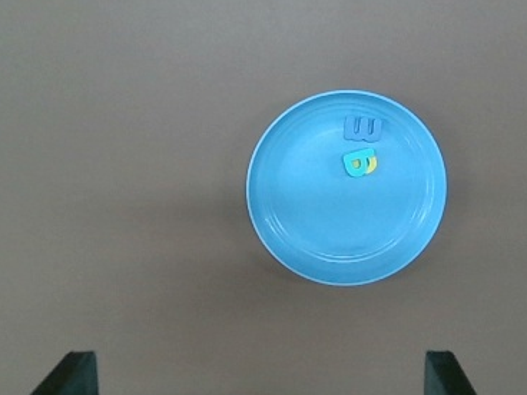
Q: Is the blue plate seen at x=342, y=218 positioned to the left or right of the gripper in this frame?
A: right
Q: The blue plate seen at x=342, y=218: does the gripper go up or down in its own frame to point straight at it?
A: down
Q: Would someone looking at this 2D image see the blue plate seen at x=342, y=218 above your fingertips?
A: yes
